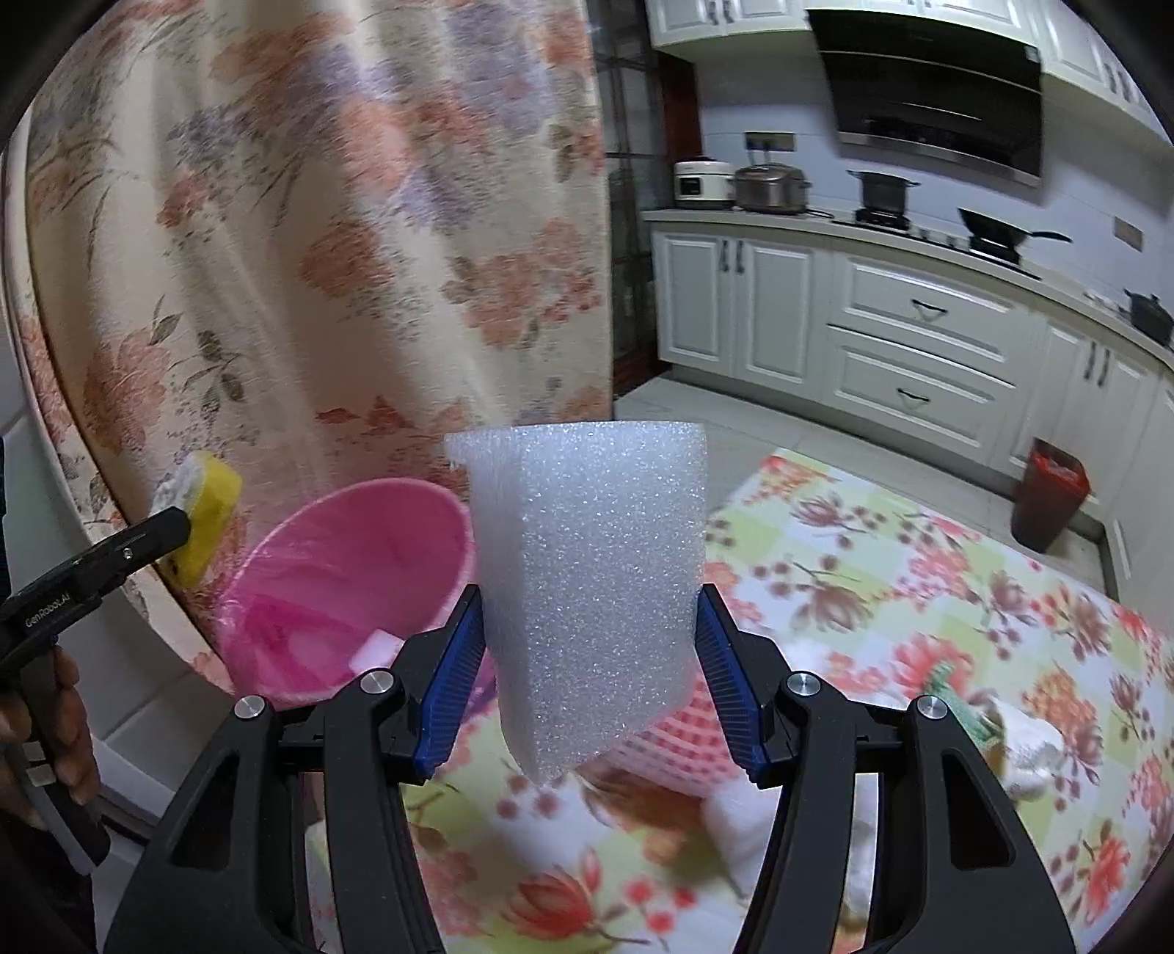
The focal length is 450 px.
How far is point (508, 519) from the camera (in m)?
0.092
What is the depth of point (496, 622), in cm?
10.1
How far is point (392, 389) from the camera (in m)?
0.388
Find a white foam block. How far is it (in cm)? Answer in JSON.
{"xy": [588, 518], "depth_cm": 9.4}
